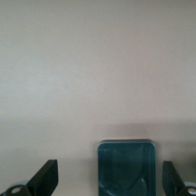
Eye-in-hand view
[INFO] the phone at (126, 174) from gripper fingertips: 7.1 cm
